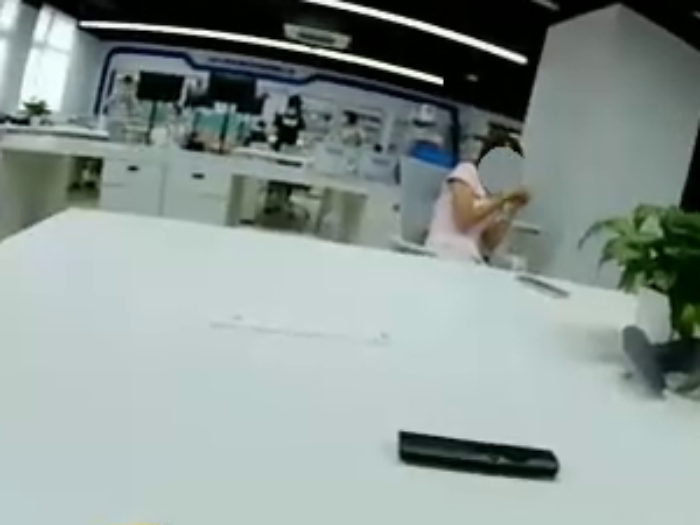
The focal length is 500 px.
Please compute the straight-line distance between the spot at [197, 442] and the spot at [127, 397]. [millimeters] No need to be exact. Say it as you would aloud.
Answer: Ninety-two millimetres.
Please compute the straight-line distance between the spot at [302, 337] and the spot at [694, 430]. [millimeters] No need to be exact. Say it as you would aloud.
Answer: Five hundred thirty-eight millimetres.
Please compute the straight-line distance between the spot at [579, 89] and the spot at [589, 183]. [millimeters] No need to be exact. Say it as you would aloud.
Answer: Six hundred eighty-three millimetres.
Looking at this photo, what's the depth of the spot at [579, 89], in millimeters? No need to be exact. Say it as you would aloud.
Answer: Two thousand eight hundred fifty millimetres.
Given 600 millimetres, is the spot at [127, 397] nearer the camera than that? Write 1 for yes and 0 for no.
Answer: 1
